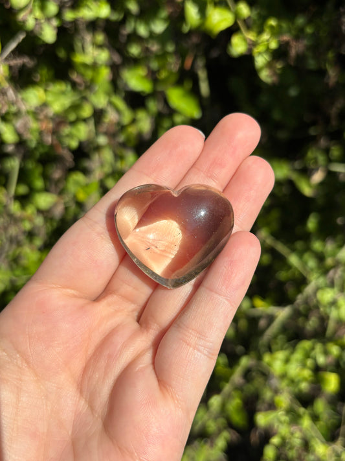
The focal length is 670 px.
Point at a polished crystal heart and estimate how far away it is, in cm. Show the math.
Location: (173, 229)
Opposite edges: (116, 231), (232, 228)
Span in the image = √((232 - 116)² + (231 - 228)²) = 116 px
True span ≈ 4.1 cm
Depth = focal length · true span / span in the image = 670 · 4.1 / 116 = 23.7 cm
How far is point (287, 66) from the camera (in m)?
0.266
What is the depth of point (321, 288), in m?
0.288
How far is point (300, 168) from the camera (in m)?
0.293
